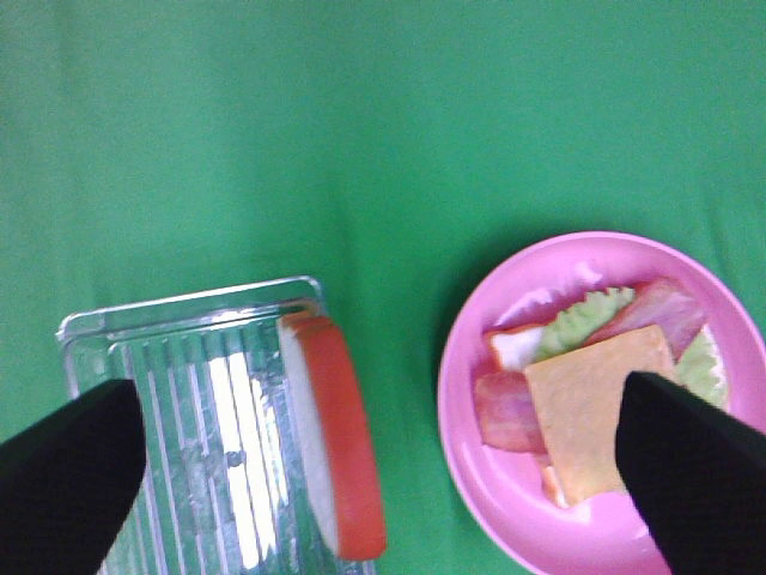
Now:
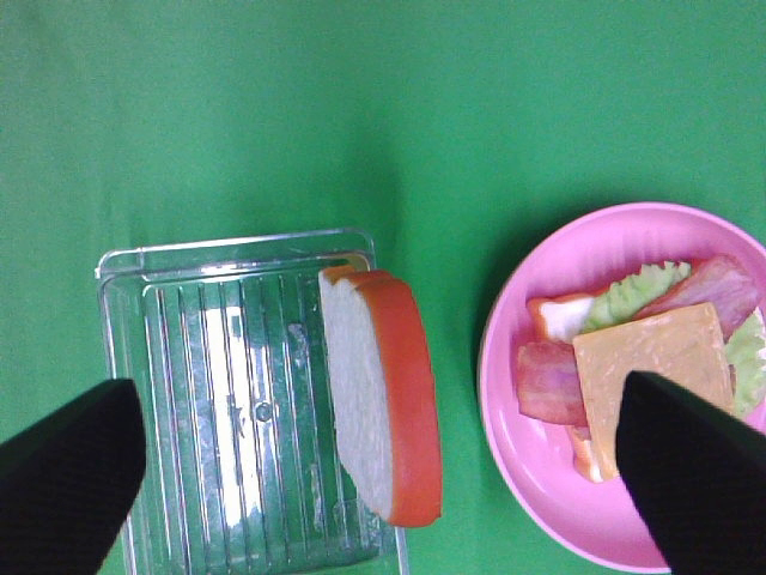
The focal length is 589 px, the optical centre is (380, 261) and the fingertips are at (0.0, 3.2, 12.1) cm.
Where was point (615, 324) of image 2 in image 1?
[566, 351]
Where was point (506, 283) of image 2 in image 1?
[458, 317]
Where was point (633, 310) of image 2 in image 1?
[583, 337]
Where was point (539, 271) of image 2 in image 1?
[490, 303]
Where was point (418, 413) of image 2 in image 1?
[353, 452]
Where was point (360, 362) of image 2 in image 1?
[304, 406]
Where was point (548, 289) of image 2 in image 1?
[502, 320]
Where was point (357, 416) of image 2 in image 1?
[309, 457]
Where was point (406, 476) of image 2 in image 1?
[348, 511]
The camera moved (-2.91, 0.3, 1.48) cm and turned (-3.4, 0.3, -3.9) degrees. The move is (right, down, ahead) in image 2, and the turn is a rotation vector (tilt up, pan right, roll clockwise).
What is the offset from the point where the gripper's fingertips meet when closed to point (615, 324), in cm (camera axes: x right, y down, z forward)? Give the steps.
Match in image 1: (566, 351)
Lens distortion: small
With the camera's turn undone = (566, 351) rotated by (3.4, -0.3, 3.9) degrees = (556, 328)
Parallax in x = 556 − 615 = -59 px
Pixels from centre = 556 − 380 = 176 px
Depth = (focal length × move right − pixels from centre × move ahead) / parallax = (589 × (-2.91) − 176 × 1.48) / (-59) = (-1713.99 − 260.48) / (-59) = -1974.47 / (-59) = 33.5 cm
Right of the camera = (x − centre x) × depth / focal length = (615 − 380) × 33.5 / 589 = 13.4 cm
Down from the camera = (y − centre y) × depth / focal length = (324 − 261) × 33.5 / 589 = 3.6 cm
From the fingertips = (right, down, depth) − fingertips = (13.4, 3.6, 33.5) − (0.0, 3.2, 12.1) = (13.4, 0.4, 21.4) cm
Is that point where the fingertips would close? no
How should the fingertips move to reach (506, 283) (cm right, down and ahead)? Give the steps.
Match in image 1: (458, 317)
Lens distortion: small
With the camera's turn undone = (458, 317) rotated by (3.4, -0.3, 3.9) degrees = (452, 287)
Parallax in x = 452 − 506 = -54 px
Pixels from centre = 452 − 380 = 72 px
Depth = (focal length × move right − pixels from centre × move ahead) / parallax = (589 × (-2.91) − 72 × 1.48) / (-54) = (-1713.99 − 106.56) / (-54) = -1820.55 / (-54) = 33.7 cm
Right of the camera = (x − centre x) × depth / focal length = (506 − 380) × 33.7 / 589 = 7.2 cm
Down from the camera = (y − centre y) × depth / focal length = (283 − 261) × 33.7 / 589 = 1.3 cm
From the fingertips = (right, down, depth) − fingertips = (7.2, 1.3, 33.7) − (0.0, 3.2, 12.1) = (7.2, -1.9, 21.6) cm
Is that point where the fingertips would close? no
